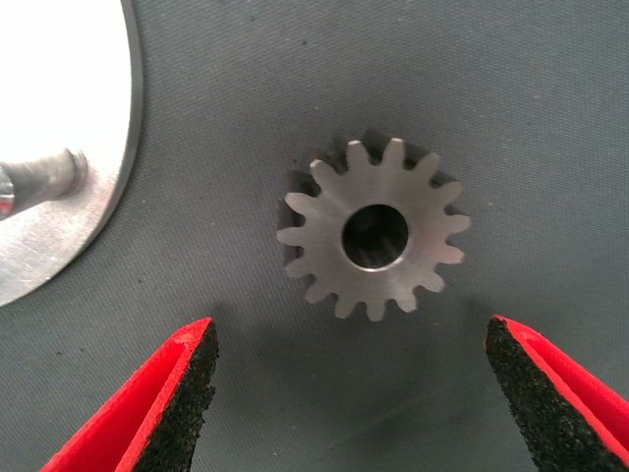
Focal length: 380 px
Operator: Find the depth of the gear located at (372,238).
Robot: 9.6 centimetres
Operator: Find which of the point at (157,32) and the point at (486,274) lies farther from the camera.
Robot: the point at (486,274)
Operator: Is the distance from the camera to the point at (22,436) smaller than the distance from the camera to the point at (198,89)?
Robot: no
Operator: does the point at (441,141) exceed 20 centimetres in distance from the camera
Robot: no
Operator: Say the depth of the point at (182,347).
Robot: 8.3 centimetres
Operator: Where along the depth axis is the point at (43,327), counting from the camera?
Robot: 11.0 centimetres
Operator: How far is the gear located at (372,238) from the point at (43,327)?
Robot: 9.9 centimetres
